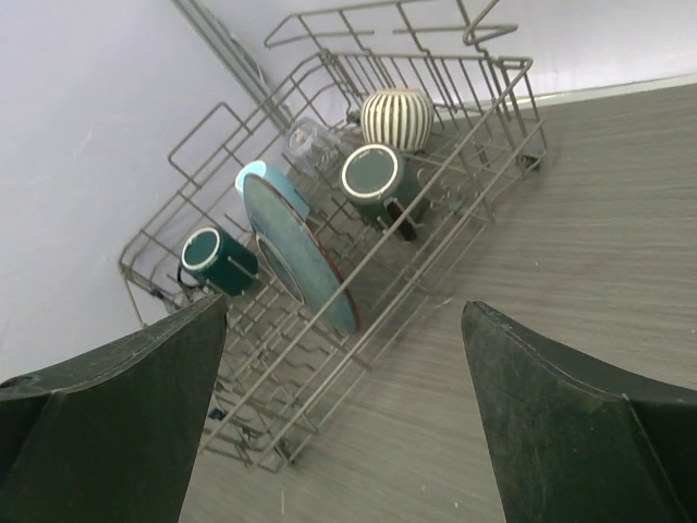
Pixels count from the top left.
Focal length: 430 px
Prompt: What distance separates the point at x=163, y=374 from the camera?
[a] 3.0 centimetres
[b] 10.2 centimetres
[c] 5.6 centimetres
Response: [b] 10.2 centimetres

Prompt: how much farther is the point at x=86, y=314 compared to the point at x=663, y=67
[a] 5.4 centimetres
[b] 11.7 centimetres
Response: [b] 11.7 centimetres

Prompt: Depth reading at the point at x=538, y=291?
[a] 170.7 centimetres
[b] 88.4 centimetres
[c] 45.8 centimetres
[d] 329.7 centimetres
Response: [c] 45.8 centimetres

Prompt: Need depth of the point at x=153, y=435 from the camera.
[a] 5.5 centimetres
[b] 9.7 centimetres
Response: [b] 9.7 centimetres

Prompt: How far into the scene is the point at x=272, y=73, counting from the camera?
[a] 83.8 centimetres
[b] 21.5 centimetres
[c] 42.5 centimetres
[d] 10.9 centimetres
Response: [a] 83.8 centimetres

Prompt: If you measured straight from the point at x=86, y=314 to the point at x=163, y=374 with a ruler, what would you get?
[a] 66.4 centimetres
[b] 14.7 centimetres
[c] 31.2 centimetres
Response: [a] 66.4 centimetres

